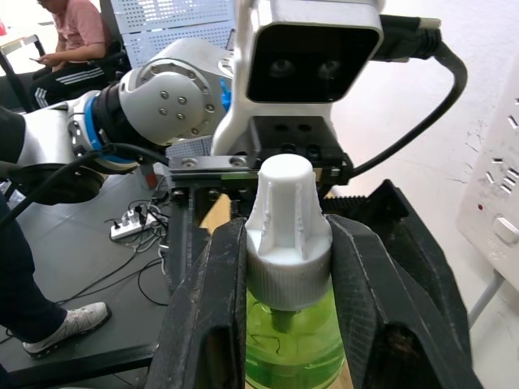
the white cap length estimate:
4.4 centimetres
distance from camera to the green bottle at (294, 344):
10.6 centimetres
width of the white cap in scene:
2.3 centimetres
